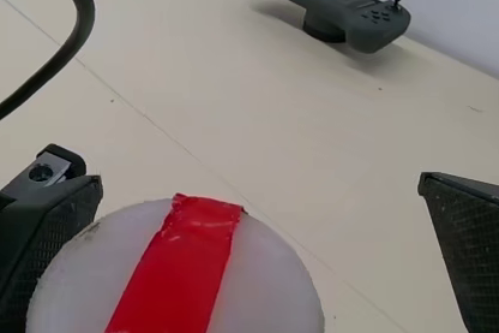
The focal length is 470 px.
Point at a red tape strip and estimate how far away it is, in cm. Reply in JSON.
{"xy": [173, 307], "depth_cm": 6.3}
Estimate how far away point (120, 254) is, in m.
0.07
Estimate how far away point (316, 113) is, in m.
0.46
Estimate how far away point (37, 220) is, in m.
0.07
